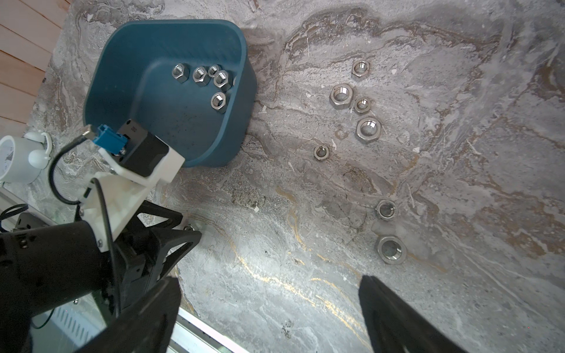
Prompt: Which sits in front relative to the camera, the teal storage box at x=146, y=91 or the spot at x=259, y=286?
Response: the spot at x=259, y=286

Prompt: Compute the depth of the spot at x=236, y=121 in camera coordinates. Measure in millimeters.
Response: 229 mm

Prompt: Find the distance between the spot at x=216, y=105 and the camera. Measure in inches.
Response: 11.2 in

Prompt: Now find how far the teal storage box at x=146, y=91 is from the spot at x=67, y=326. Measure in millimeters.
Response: 382 mm

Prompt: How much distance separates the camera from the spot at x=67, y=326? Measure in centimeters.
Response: 32.0 cm

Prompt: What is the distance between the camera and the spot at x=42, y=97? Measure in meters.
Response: 0.458 m

